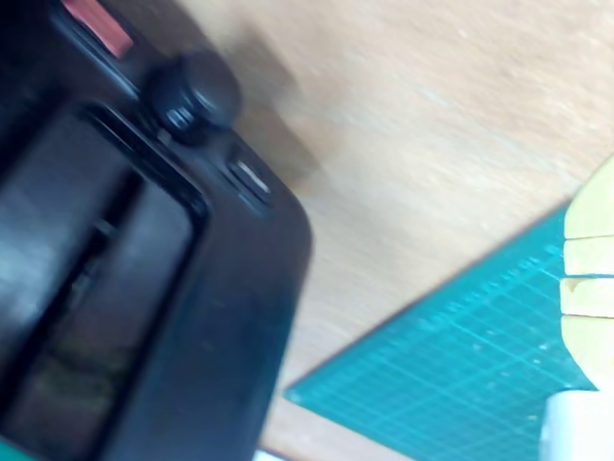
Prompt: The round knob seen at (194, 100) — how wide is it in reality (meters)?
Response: 0.036

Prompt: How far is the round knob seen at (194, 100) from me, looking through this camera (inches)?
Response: 8.7

